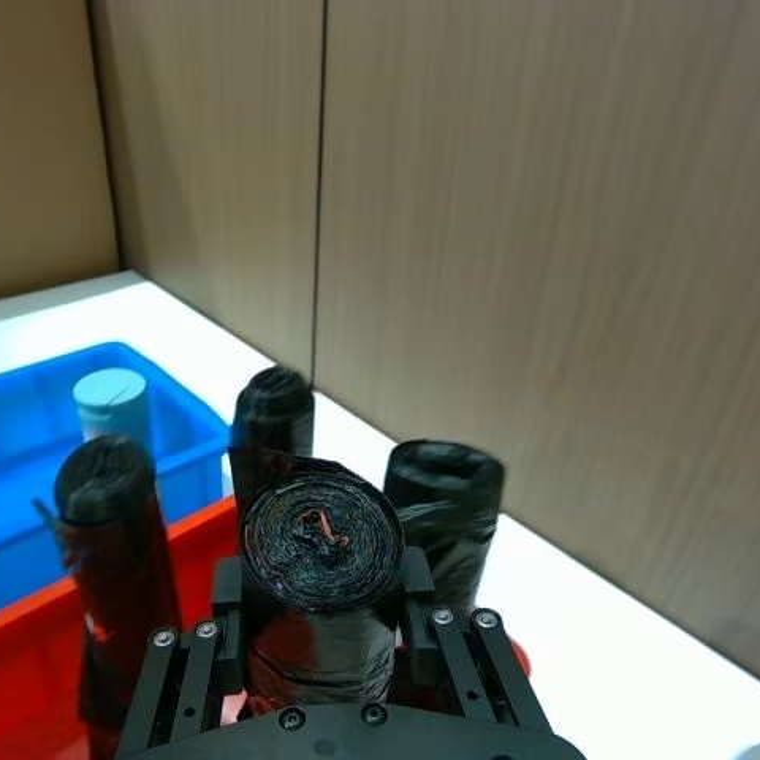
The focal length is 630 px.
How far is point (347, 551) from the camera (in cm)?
14.4
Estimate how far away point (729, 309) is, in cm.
30.4
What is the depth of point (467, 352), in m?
0.441
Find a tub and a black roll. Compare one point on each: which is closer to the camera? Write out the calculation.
Tub: pixel (111, 402), depth ≈ 41.9 cm
Black roll: pixel (319, 547), depth ≈ 14.5 cm
Compare the depths: 14.5 < 41.9
Closer: black roll
